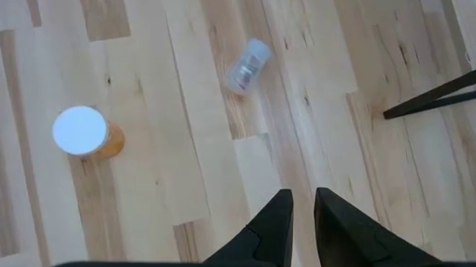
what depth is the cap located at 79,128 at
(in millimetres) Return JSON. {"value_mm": 270}
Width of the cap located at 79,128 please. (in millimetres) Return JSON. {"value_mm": 45}
